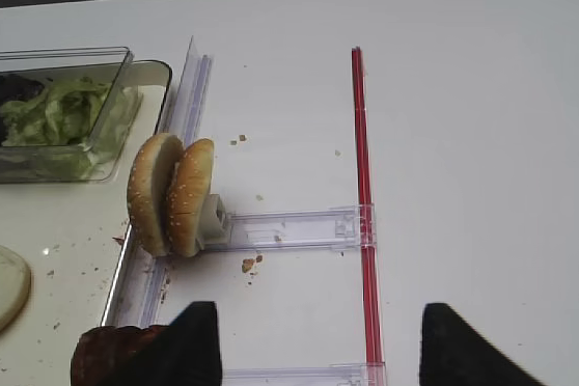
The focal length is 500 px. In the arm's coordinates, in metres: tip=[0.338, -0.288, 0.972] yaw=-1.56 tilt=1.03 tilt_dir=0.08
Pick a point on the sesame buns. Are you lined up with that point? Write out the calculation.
Sesame buns: at (174, 197)
Spot straight below the gripper: below the image
Error right in the image ≈ -0.112 m
Error up in the image ≈ 0.157 m
Image right, in the arm's axes = (cos(yaw), sin(yaw)) = (cos(-1.56), sin(-1.56)) = (0.011, -1.000)
Image up, in the arm's axes = (-sin(yaw), cos(yaw)) = (1.000, 0.011)
Move = error right × image right + error up × image up = -0.112 × (0.011, -1.000) + 0.157 × (1.000, 0.011) = (0.156, 0.114) m
Target = tip + move = (0.338, -0.288) + (0.156, 0.114) = (0.494, -0.174) m
Length of the move = √(0.156² + 0.114²) = 0.193 m
Lined up (within 0.02 m)? 0.193 ≥ 0.02, so no
